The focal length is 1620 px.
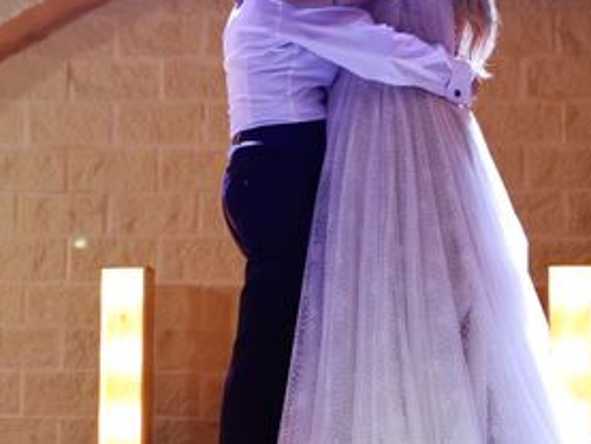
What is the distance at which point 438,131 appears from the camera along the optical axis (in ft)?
10.7

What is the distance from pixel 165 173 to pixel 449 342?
3868 millimetres

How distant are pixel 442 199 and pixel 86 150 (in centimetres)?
385

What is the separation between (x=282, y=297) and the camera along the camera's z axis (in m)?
3.21

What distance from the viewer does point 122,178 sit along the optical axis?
6844mm

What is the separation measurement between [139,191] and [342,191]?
3.73 meters

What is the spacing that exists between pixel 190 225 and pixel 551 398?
3.72 metres

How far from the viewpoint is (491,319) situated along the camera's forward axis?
10.4 feet

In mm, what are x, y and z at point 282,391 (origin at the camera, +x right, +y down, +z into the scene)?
(-25, 333, 3190)

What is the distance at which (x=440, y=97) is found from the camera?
3.26 m

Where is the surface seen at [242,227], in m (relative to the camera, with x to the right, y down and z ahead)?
(-0.11, 0.01, 3.25)

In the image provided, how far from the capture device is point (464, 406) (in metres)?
3.05

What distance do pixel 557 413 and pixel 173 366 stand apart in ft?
12.0

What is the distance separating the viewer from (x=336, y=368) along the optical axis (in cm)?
308

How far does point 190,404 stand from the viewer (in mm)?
6699

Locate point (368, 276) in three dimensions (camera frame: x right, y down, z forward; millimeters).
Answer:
(140, 105, 3119)

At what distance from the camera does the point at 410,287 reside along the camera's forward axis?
10.2 feet

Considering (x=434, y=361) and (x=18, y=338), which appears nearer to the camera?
(x=434, y=361)

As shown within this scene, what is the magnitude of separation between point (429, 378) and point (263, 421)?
1.15 ft

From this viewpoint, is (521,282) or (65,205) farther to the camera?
(65,205)

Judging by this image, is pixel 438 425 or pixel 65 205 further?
pixel 65 205
